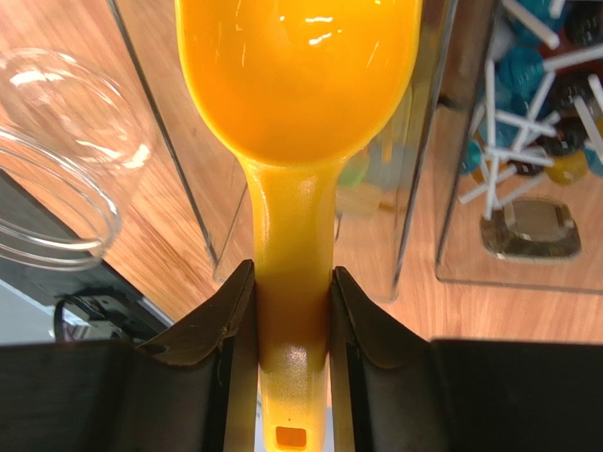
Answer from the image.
farther item, the yellow plastic scoop located at (298,72) vs the point at (195,267) = point at (195,267)
the yellow plastic scoop located at (298,72) to the point at (540,321) straight line (inches) = 11.5
the point at (540,321) depth estimate (inches) = 12.1
distance the point at (195,267) to the point at (0,141) (inches) = 5.7
